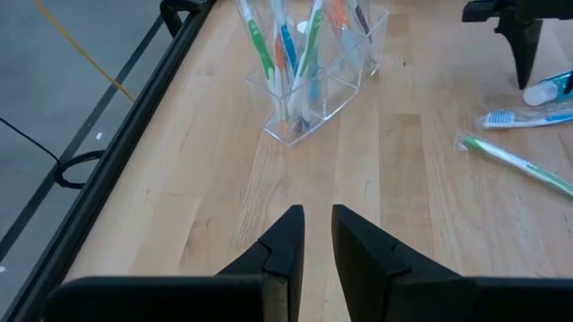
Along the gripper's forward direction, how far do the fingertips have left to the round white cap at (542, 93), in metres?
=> 0.231 m
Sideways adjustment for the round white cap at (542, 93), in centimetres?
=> right 27.0 cm
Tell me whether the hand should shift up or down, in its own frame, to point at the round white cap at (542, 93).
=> up
